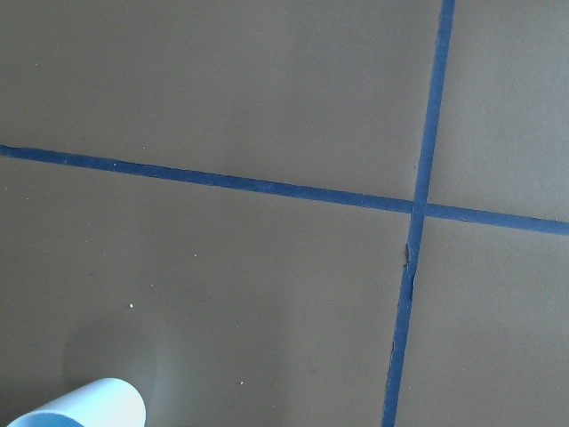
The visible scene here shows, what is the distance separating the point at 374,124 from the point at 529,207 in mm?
135

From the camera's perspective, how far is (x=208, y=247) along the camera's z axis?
1.076ft

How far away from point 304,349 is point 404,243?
0.375 ft

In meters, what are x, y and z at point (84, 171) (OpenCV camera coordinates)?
(-0.163, -0.033, 0.334)

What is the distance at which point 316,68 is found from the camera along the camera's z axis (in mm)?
326

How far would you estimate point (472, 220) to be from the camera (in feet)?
1.044

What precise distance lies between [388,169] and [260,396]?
205 millimetres

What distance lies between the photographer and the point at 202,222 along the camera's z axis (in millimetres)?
329

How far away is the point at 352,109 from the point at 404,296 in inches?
5.97

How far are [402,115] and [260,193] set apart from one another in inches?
5.02

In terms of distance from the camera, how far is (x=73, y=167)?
0.335 metres

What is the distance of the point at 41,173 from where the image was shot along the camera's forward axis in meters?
0.336

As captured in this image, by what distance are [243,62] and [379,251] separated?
0.185 meters

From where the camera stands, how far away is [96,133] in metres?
0.334

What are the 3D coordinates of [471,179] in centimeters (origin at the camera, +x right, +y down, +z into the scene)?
(14.4, -2.6, 31.9)

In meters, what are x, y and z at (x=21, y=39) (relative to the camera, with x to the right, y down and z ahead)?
(-0.219, -0.143, 0.339)

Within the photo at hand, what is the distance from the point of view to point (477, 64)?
1.050ft

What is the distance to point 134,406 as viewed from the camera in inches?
12.33
